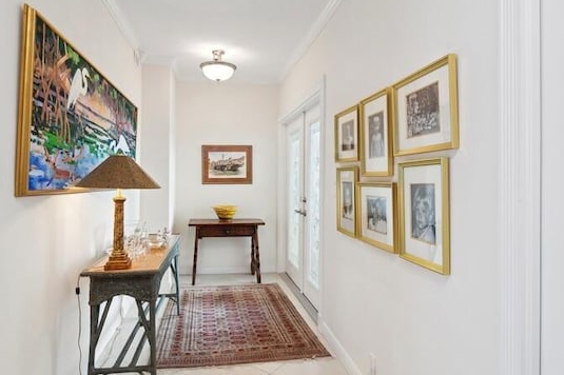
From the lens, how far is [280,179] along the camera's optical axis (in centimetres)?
498

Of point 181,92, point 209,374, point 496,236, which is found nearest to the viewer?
point 496,236

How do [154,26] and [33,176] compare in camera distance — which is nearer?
[33,176]

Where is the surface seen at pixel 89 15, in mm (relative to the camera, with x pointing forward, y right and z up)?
(2296, -1282, 1144)

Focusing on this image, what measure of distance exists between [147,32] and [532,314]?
348 cm

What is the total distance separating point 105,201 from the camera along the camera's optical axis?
2.75 metres

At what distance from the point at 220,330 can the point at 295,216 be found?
1869 millimetres

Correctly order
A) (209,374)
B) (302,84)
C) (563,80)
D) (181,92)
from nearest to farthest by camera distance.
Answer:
(563,80)
(209,374)
(302,84)
(181,92)

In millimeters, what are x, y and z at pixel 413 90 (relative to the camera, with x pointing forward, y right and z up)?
(1611, 587, 437)

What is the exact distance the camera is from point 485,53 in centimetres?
121

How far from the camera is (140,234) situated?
2882mm

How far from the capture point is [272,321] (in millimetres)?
3291

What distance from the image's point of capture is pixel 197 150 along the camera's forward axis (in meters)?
4.88

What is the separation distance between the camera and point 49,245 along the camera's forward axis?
1788 mm

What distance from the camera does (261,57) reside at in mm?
3987

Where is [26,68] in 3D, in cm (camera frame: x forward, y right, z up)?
(145, -107, 50)

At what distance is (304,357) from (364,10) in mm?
2408

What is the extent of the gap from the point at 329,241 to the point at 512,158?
1.90m

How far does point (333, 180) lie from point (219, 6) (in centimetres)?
165

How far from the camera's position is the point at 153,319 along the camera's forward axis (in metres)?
2.10

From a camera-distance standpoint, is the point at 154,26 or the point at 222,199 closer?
the point at 154,26

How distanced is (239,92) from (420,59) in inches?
144

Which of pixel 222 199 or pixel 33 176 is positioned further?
pixel 222 199
